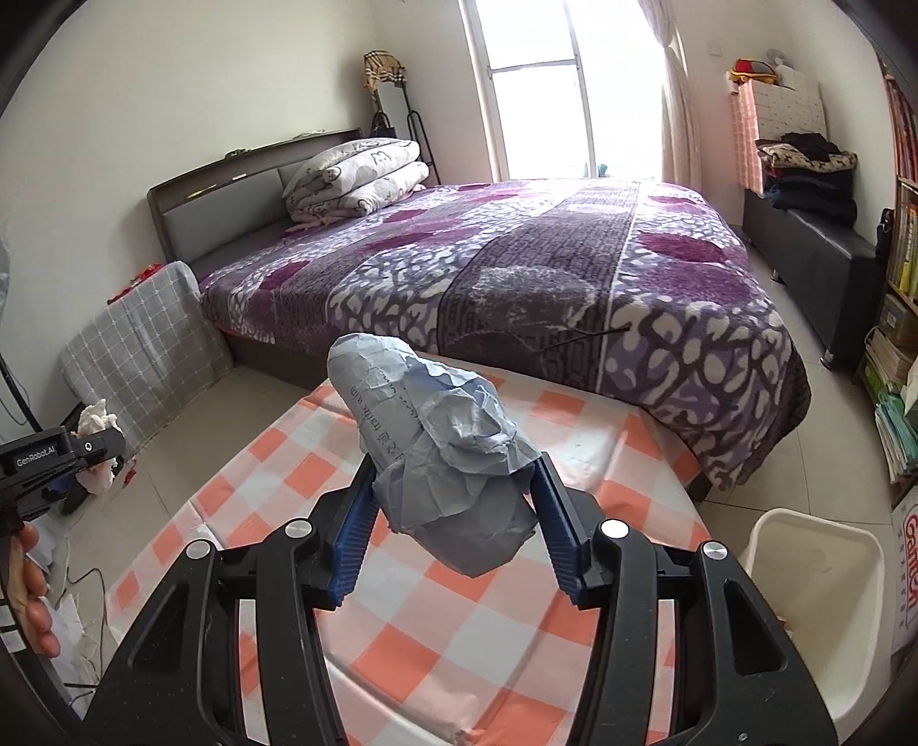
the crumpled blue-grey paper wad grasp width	4.5cm.
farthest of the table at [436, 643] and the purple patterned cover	The purple patterned cover.
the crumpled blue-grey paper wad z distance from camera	9.6cm.
